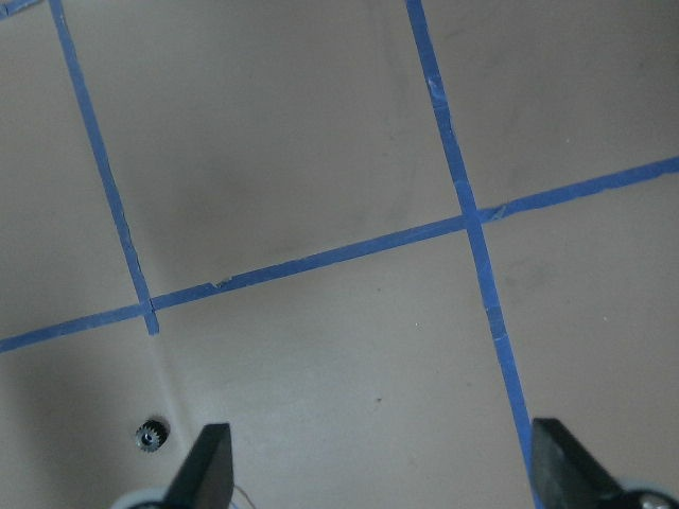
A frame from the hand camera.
<question>Give the along-axis distance from the fingertip plane to the small dark toothed bearing gear. Roughly is fine.</question>
<answer>0.21 m in the pointing direction.</answer>
<question>To aim the TCP right at the small dark toothed bearing gear, is that up or down in the image?</question>
<answer>The answer is down.</answer>
